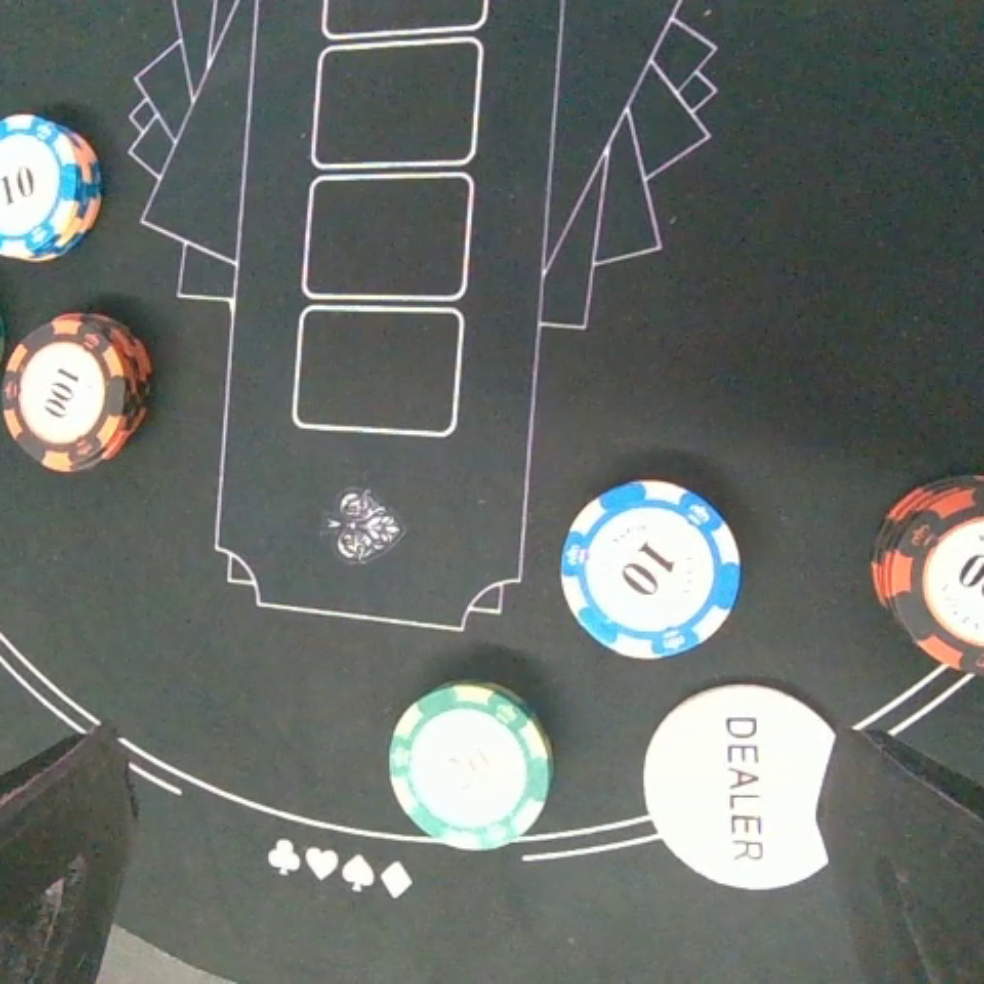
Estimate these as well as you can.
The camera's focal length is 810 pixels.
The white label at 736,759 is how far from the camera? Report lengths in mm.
Approximately 188 mm.
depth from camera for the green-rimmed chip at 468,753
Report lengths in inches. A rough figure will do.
Approximately 8 in.
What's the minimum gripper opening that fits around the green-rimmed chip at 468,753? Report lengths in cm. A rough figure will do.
I'd say 4 cm.
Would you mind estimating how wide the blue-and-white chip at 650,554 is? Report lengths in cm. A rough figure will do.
4 cm or so.
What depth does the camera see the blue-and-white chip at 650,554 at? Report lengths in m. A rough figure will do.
The depth is 0.18 m.
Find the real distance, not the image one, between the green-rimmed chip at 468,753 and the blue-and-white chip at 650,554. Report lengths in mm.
approx 64 mm
